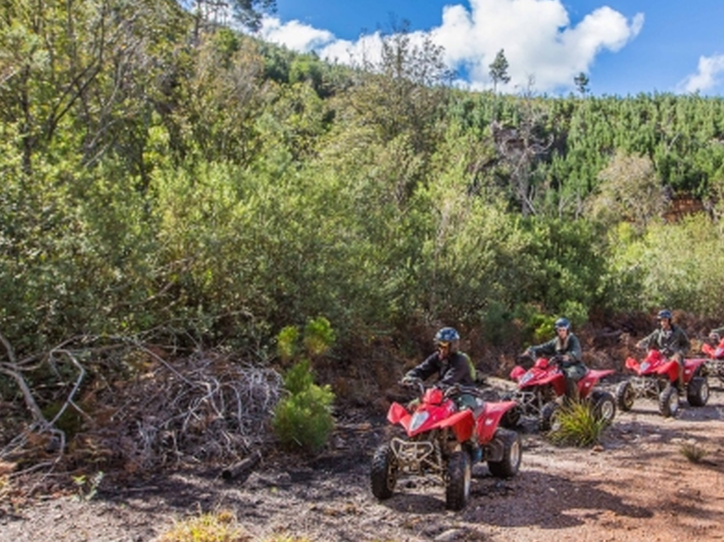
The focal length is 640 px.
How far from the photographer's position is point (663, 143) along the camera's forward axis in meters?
52.7

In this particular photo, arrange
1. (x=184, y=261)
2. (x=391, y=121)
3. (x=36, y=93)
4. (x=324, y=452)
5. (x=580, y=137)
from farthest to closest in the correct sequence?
(x=580, y=137), (x=391, y=121), (x=36, y=93), (x=184, y=261), (x=324, y=452)

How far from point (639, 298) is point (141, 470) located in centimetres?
1467

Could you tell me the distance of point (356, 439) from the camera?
27.0 feet

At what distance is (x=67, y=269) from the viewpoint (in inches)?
293

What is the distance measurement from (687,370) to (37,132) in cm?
1056

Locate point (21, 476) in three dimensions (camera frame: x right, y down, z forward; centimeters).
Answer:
(-290, 180, 623)

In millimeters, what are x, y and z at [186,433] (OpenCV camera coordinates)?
(-1803, 1743, 7284)

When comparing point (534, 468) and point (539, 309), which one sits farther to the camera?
point (539, 309)

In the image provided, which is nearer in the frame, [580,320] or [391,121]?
[580,320]

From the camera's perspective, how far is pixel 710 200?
43.5 meters

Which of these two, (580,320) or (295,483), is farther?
(580,320)

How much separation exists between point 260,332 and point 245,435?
2.30 metres

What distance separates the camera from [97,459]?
265 inches

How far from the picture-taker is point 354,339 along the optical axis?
11.0 meters

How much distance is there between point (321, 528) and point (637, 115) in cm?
6655

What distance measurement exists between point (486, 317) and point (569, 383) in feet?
16.2

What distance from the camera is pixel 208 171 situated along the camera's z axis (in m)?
10.3

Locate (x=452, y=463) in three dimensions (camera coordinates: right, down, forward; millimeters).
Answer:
(827, 1703, 5584)

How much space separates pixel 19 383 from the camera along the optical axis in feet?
23.4

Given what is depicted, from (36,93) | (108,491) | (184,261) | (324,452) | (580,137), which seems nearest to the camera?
(108,491)

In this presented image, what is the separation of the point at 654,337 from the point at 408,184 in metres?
8.20

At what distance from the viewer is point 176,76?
46.2ft
